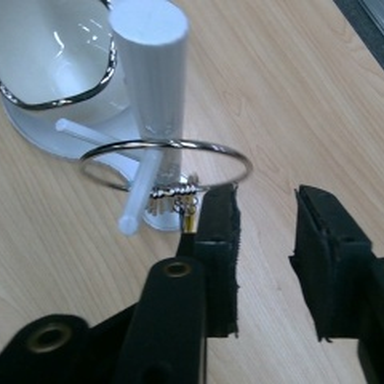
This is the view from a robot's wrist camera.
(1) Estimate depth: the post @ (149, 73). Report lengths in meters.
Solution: It's 0.099m away.
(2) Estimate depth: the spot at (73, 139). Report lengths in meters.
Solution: It's 0.338m away.
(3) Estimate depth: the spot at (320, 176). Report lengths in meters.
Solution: It's 0.354m away.
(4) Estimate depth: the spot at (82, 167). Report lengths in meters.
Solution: It's 0.334m away.
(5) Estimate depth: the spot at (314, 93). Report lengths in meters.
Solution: It's 0.373m away.
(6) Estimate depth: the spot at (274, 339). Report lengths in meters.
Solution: It's 0.318m away.
